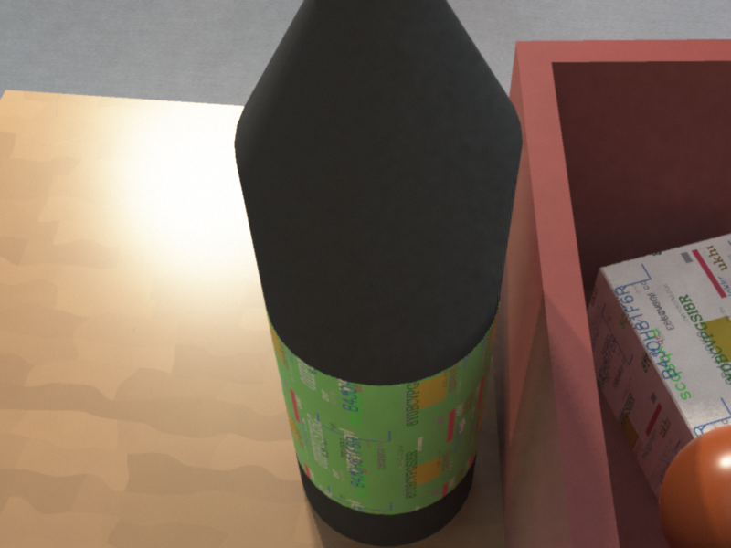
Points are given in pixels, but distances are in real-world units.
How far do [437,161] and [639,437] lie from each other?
25.8 centimetres

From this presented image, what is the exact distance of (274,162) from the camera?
0.262 meters

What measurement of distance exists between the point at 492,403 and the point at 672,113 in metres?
0.173

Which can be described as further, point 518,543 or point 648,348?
point 648,348

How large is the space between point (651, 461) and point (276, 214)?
266mm

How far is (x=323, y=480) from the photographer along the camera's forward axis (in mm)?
409

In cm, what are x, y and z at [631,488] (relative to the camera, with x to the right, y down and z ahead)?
(13.0, 10.5, 45.6)

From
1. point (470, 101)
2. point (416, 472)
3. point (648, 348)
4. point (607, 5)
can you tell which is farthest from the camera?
point (607, 5)

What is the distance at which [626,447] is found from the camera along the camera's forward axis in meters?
0.470

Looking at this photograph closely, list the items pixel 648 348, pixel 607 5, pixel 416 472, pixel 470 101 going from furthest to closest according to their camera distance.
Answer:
pixel 607 5 > pixel 648 348 > pixel 416 472 > pixel 470 101

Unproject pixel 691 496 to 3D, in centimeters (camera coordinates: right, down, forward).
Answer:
(11.7, 8.0, 33.4)

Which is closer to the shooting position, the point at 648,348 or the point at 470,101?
the point at 470,101

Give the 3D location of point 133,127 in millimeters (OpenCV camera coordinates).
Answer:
(-154, -98, 621)

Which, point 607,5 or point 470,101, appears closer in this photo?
point 470,101

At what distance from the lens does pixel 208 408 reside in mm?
493

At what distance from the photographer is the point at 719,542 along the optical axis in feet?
1.062

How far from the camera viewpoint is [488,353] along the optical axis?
0.351 meters

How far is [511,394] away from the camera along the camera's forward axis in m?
0.420

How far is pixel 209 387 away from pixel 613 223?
22.9cm

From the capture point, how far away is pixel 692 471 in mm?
339

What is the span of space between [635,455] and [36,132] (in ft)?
1.405

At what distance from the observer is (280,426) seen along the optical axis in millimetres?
486

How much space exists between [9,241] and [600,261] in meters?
0.349
